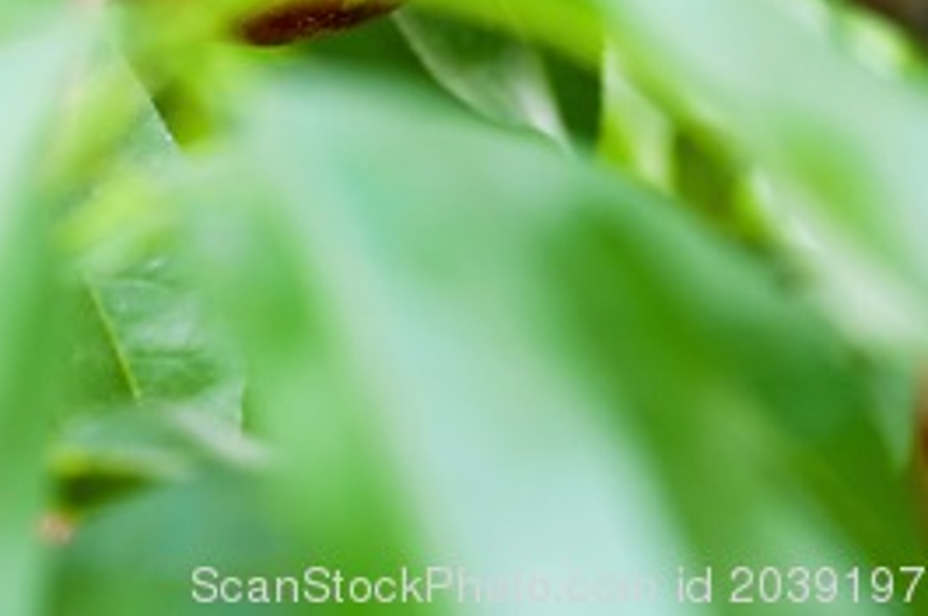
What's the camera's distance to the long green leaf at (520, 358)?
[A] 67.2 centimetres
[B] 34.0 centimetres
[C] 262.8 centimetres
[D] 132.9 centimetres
B

